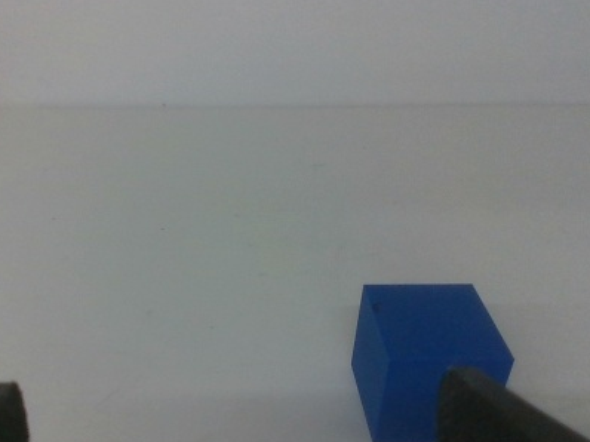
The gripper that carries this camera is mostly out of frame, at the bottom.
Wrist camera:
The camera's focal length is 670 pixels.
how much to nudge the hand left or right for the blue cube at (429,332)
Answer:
3.3 inches to the right
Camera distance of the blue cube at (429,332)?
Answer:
11.0 inches
